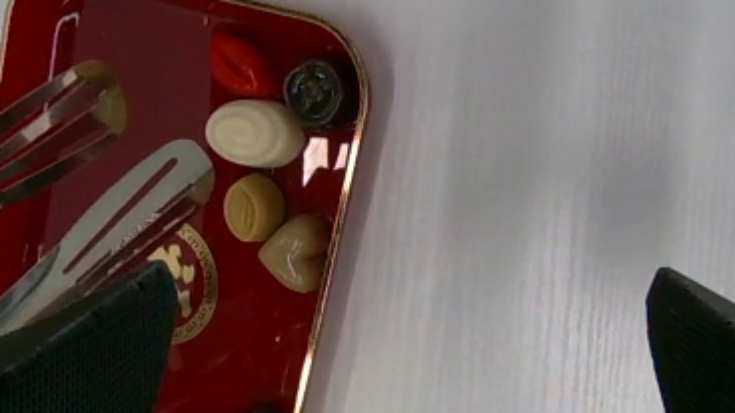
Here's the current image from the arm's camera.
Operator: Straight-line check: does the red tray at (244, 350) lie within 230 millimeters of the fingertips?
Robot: Yes.
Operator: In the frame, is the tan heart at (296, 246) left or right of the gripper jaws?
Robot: left
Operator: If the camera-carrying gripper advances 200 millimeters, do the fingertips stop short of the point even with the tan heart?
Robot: No.
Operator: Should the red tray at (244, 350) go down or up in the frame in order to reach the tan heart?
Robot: up
